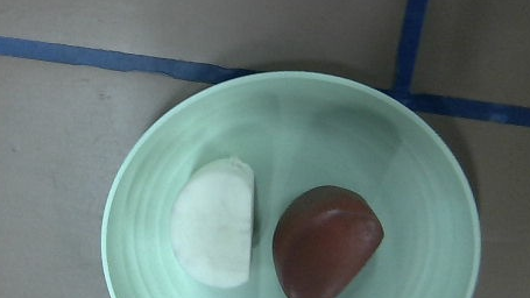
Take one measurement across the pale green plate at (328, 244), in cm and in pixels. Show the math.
True span ≈ 17.0 cm
Edges: (103, 244), (479, 244)
Span in the image = 479 - 103 = 376 px
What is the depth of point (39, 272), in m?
0.29
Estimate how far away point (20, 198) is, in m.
0.28
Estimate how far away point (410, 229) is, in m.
0.26
